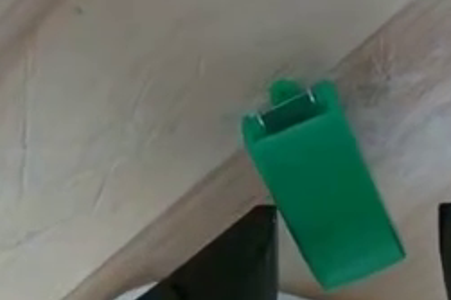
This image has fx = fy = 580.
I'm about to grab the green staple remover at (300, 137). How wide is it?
approx. 17 millimeters
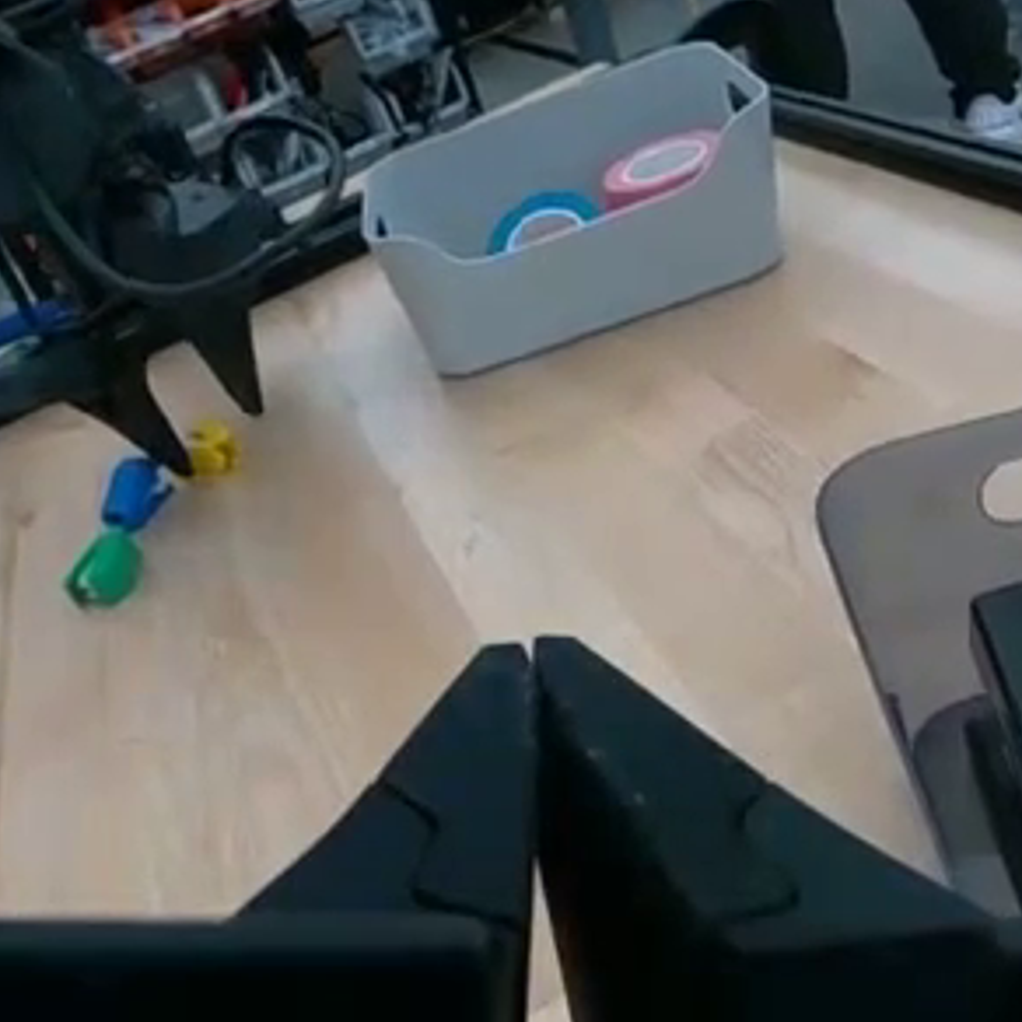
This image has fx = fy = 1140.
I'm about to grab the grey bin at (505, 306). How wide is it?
approx. 181 millimeters
